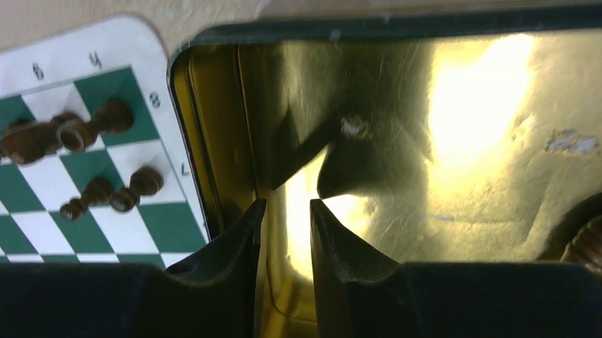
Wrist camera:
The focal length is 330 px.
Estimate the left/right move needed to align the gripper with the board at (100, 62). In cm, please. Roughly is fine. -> 9 cm to the left.
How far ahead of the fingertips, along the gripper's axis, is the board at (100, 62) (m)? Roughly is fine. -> Still 0.05 m.
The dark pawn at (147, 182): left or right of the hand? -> Pretty sure it's left.
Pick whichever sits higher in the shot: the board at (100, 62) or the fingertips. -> The board at (100, 62) is higher in the shot.
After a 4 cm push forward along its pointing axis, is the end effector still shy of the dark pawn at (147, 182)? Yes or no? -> No.
